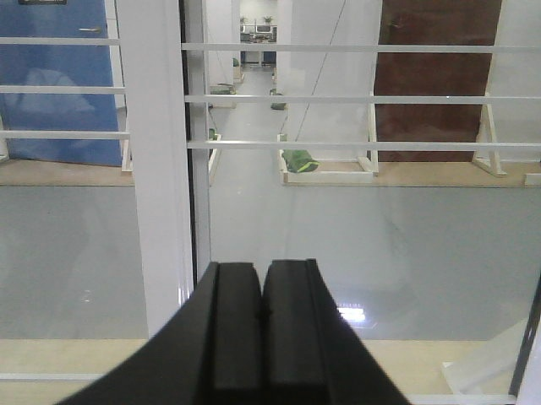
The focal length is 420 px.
### How far away does the surface at (272, 348) sit from the point where this was shot? Use cm.
7.9 cm

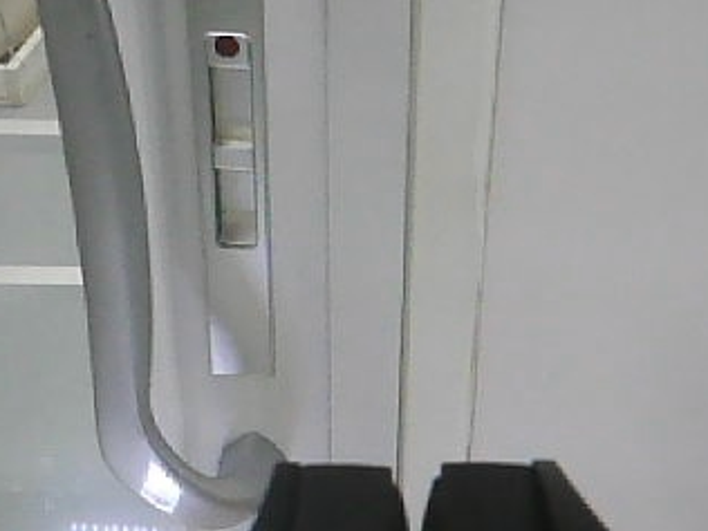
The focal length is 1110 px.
### How far away does the surface at (283, 272) sit from the point where this was shot? Use cm.
42.6 cm

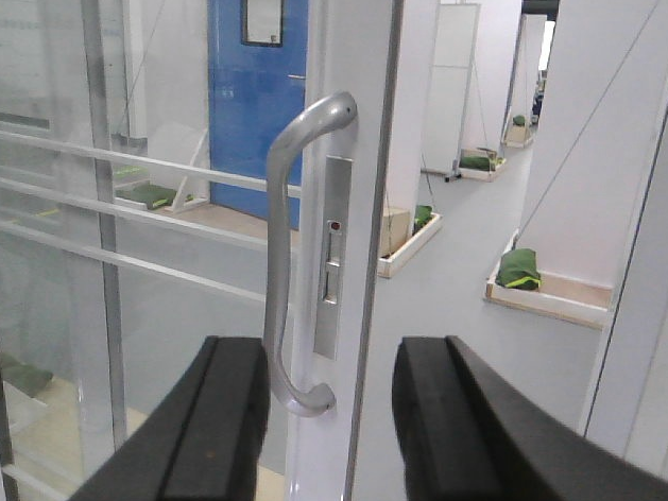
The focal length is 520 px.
### How far away does the surface at (70, 58) sit from the point where this was shot? Use cm.
62.9 cm

